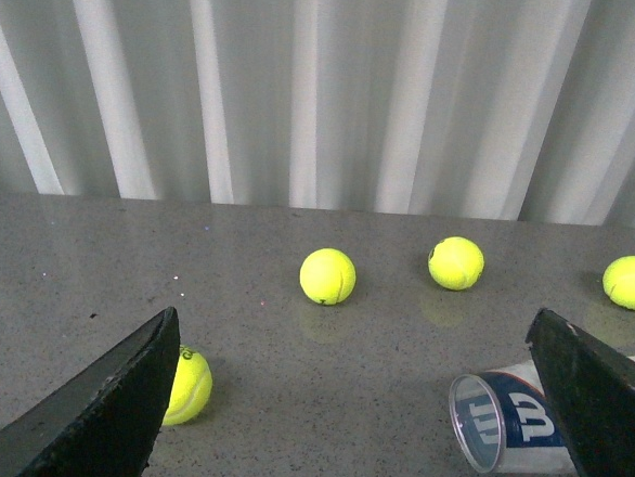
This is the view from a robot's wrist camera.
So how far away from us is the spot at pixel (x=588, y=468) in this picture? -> roughly 0.084 meters
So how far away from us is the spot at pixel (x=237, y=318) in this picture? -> roughly 0.508 meters
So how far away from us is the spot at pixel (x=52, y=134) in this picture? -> roughly 0.691 meters
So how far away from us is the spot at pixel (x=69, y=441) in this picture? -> roughly 0.062 meters
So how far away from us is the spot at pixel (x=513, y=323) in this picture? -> roughly 0.525 meters
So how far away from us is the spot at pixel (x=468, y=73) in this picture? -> roughly 0.641 meters
